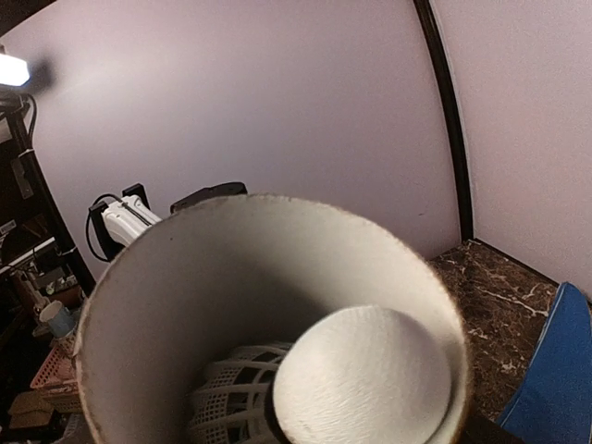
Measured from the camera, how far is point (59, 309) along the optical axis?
2.205 feet

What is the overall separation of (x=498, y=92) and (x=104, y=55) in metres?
0.867

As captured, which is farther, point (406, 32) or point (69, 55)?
point (406, 32)

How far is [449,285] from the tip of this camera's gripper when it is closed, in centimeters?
70.8

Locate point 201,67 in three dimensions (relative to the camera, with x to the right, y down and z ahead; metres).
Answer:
(-0.180, -0.322, 0.593)

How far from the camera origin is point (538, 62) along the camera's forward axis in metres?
0.423

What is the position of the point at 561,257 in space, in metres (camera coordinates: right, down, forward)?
(0.612, 0.078, 0.523)

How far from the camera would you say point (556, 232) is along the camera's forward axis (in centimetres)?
52.3

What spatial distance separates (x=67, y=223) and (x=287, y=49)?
634 millimetres

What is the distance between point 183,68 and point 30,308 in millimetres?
1134

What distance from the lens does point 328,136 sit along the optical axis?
27.44 inches

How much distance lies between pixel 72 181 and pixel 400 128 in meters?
0.786

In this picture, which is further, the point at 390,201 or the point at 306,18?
the point at 390,201

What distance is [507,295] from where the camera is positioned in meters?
0.568

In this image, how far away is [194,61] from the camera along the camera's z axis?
586 millimetres

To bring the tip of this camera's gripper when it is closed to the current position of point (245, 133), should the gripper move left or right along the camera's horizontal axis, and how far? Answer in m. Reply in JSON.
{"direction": "left", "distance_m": 0.090}

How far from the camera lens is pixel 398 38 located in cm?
66.2

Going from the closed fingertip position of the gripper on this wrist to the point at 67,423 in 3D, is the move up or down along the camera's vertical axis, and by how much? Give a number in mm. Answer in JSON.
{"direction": "down", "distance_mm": 457}

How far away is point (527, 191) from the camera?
1.910ft

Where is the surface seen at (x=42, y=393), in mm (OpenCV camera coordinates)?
(-618, 430, 551)

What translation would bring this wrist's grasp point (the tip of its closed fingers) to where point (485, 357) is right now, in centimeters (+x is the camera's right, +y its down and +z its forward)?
(35.8, 19.2, 36.8)

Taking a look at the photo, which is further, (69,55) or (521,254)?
(521,254)

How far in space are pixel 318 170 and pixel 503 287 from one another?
511 millimetres

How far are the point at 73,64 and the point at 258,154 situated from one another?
0.472 m

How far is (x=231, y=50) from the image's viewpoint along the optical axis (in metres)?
0.595
